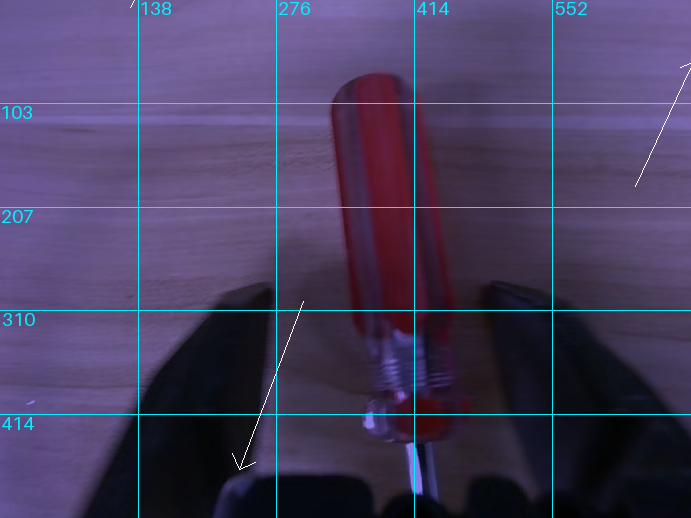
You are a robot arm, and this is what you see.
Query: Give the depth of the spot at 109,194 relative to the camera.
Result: approximately 13.0 cm
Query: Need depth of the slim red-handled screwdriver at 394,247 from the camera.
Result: approximately 9.4 cm
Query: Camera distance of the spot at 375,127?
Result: approximately 10.1 cm
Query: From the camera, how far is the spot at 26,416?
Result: approximately 11.5 cm
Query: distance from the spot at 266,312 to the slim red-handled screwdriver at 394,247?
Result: approximately 3.4 cm
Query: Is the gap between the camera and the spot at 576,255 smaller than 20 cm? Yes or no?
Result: yes
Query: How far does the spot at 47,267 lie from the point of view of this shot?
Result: approximately 12.6 cm
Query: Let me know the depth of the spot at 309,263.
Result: approximately 11.7 cm
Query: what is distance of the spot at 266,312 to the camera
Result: approximately 10.2 cm
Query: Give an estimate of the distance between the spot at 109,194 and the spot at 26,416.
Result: approximately 6.5 cm
